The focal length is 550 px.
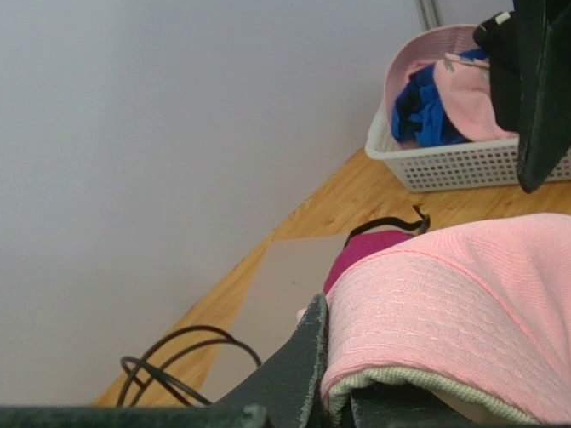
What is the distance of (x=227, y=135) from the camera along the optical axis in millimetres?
838

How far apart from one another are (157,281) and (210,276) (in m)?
0.090

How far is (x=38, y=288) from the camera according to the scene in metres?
0.722

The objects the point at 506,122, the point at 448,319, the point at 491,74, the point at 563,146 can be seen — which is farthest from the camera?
the point at 491,74

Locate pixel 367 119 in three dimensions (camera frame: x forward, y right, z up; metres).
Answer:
(1.017, 0.152, 0.173)

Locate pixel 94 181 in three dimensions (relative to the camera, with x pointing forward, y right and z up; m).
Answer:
(0.732, -0.241, 0.040)

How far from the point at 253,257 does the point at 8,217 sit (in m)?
0.360

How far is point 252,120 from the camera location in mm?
859

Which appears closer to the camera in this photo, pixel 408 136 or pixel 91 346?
pixel 91 346

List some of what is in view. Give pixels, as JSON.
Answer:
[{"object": "mesh plastic basket", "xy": [463, 161]}]

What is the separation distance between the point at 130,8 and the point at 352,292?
674 millimetres

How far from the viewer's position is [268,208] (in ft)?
3.024

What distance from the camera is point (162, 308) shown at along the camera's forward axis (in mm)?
840

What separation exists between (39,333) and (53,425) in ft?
2.544

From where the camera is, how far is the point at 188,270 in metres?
0.854

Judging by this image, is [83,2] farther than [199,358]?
No

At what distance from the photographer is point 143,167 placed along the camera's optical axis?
0.769 metres

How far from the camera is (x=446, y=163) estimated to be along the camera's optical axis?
76.5 centimetres
